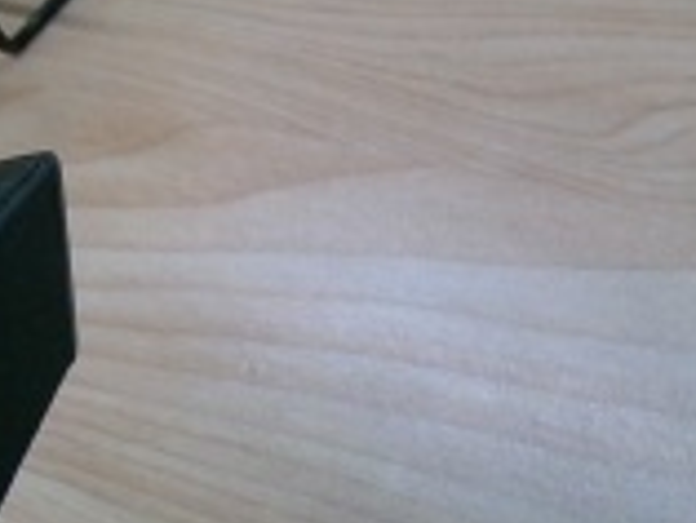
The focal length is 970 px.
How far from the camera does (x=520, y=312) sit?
17.4 centimetres

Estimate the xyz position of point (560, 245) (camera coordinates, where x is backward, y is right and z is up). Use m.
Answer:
(-0.180, 0.040, 0.003)

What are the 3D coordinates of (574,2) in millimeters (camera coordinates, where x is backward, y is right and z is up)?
(-215, 52, 59)

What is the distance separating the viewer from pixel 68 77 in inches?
9.62

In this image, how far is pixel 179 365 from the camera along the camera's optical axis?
186mm

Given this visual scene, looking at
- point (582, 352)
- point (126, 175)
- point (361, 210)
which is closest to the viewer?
point (582, 352)

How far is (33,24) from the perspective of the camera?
256mm

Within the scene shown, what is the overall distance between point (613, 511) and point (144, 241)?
10.9 centimetres

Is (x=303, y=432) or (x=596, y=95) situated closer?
(x=303, y=432)

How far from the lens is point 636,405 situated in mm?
159

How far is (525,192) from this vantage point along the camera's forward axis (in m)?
0.189

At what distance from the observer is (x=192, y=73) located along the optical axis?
0.764 feet

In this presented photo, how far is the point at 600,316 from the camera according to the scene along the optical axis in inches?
6.69

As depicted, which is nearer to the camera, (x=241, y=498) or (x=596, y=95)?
(x=241, y=498)

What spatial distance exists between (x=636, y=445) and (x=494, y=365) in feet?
0.089

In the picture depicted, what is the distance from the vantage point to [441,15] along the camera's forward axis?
0.223 meters

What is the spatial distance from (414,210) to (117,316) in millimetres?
64

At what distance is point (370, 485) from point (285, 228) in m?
0.058

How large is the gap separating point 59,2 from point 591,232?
16.3cm

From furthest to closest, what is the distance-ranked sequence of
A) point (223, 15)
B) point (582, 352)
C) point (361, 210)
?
point (223, 15)
point (361, 210)
point (582, 352)

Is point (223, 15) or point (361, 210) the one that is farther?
point (223, 15)

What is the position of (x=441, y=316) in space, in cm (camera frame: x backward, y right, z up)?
(-17.8, 1.7, -1.0)
